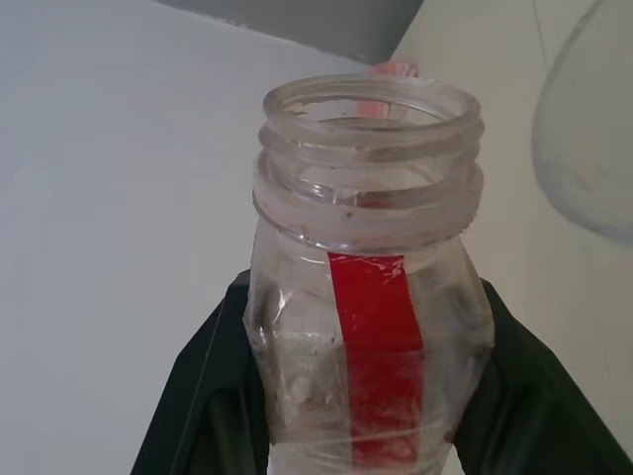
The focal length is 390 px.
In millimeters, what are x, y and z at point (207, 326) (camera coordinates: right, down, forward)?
(-20, 16, 70)

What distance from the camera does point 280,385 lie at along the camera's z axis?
0.064 metres

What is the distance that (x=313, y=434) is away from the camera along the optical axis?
67 mm

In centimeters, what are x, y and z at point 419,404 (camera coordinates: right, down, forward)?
(1.7, 2.7, 6.3)

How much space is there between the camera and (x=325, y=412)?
6.4 centimetres

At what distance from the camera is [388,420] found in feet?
0.211

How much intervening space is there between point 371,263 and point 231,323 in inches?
1.04

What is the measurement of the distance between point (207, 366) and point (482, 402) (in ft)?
0.151

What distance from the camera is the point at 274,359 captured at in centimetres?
6.3

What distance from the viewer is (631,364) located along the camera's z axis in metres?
0.218

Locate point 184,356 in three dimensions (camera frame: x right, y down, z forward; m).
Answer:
(-0.022, 0.020, 0.066)

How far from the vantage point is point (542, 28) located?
1.107 feet

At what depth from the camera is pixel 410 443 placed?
67 mm

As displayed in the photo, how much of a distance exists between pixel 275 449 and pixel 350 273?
3.6 cm

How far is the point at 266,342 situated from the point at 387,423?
24mm

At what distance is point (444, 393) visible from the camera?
2.51 inches

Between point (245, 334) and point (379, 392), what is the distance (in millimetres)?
24
